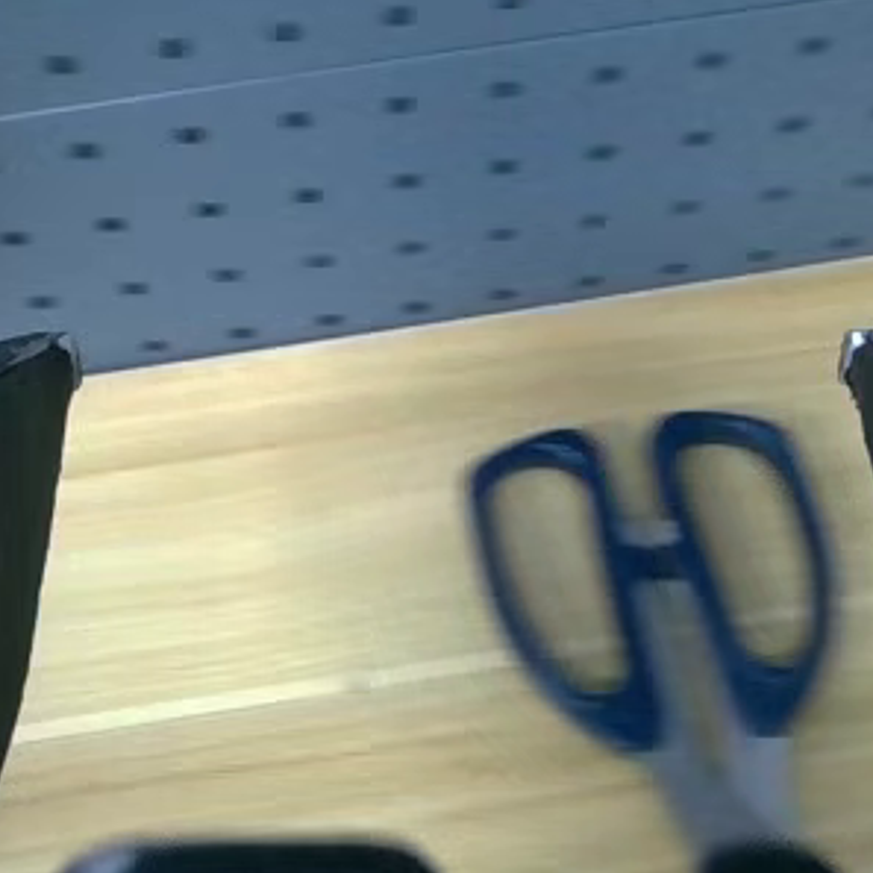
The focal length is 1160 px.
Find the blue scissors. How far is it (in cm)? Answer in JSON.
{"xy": [727, 803], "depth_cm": 23.1}
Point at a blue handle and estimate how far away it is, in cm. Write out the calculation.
Pixel: (765, 686)
Edges: (702, 413), (806, 695)
Span in pixels = √((806 − 702)² + (695 − 413)²) = 301 px
Physical span ≈ 7.0 cm
Depth = focal length × physical span ÷ span in pixels = 1160 × 7.0 ÷ 301 = 27.0 cm
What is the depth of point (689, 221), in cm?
33.4
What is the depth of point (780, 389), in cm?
29.7
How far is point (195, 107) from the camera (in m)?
0.278
